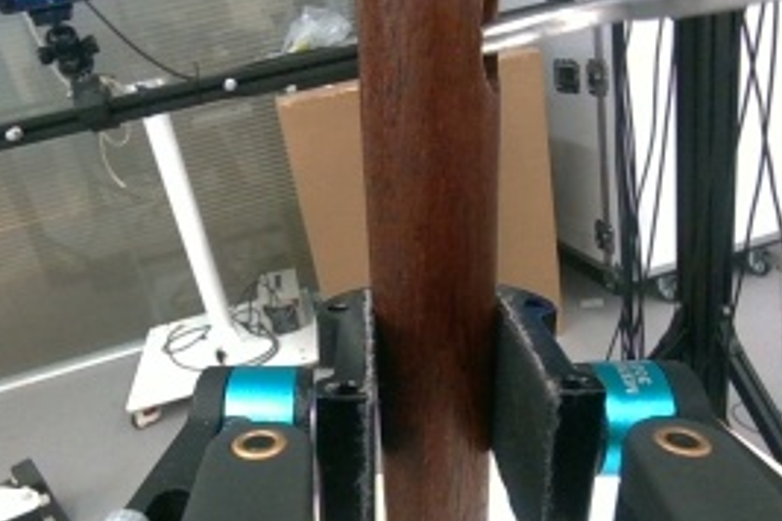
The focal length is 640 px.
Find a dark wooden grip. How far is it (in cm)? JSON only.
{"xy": [423, 7], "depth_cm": 7.7}
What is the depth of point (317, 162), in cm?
184.5
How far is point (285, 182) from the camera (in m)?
2.506
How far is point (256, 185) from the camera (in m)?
2.481
